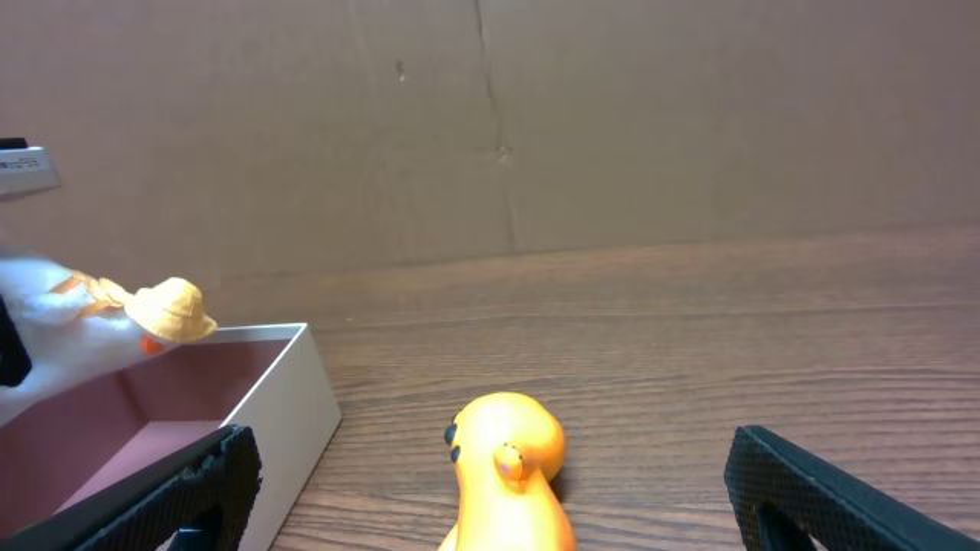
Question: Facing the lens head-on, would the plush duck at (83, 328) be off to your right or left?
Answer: Right

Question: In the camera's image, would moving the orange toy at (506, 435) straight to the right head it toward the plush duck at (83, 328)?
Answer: No

